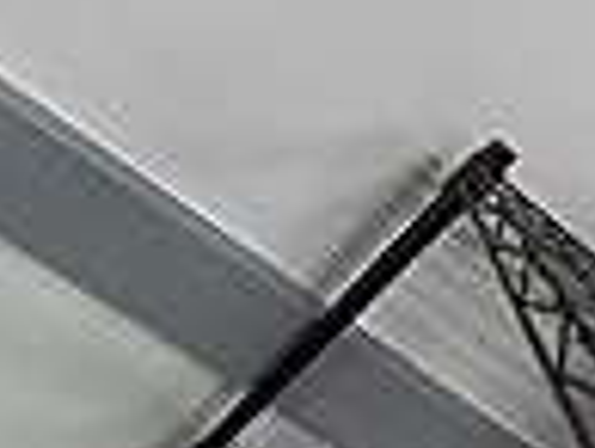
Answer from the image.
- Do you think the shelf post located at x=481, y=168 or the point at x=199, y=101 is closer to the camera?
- The shelf post located at x=481, y=168 is closest.
